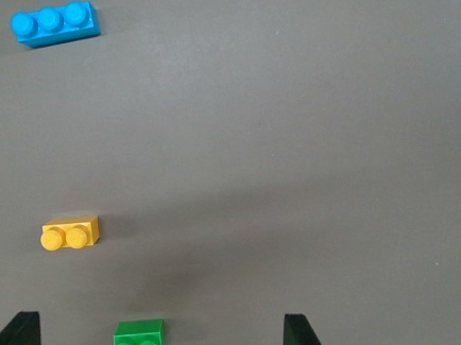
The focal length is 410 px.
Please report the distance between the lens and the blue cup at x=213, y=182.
not in view
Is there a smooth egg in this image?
no
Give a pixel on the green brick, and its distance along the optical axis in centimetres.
x=139, y=339, 53.1 centimetres
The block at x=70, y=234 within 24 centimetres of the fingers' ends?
no
